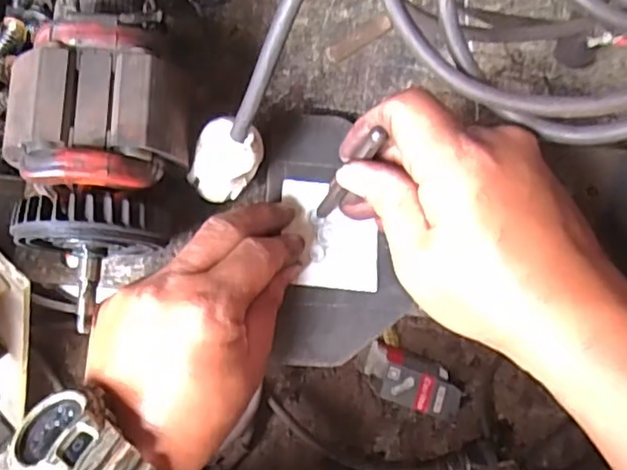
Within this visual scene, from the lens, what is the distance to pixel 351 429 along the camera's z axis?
64.3 centimetres

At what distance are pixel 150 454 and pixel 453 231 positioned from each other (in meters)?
0.162

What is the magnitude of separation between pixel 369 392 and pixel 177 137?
0.428 metres

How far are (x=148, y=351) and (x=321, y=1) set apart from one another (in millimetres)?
246

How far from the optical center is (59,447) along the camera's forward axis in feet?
0.815

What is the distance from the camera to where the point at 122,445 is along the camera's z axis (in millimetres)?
256

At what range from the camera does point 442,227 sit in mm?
255

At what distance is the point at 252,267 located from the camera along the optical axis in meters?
0.289

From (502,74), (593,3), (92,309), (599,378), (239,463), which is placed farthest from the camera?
(239,463)

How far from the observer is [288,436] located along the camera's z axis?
0.631 metres

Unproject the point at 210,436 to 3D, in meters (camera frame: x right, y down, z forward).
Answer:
(-0.047, 0.091, 0.277)

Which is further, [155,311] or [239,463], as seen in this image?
[239,463]

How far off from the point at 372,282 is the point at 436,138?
0.113 metres

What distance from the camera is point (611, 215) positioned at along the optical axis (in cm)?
33.7

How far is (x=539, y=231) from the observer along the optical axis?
0.250m

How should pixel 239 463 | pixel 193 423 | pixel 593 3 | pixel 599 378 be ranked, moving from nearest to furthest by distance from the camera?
pixel 599 378 → pixel 193 423 → pixel 593 3 → pixel 239 463

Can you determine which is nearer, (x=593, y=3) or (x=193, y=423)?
(x=193, y=423)

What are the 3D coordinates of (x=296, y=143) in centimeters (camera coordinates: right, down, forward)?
(-1.0, -5.3, 35.7)

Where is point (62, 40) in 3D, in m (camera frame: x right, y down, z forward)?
(-0.120, -0.093, 0.279)

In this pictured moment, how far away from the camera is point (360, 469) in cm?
63.5

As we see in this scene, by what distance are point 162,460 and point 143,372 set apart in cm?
3.9

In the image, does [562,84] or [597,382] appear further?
[562,84]

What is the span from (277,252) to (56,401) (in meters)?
0.127
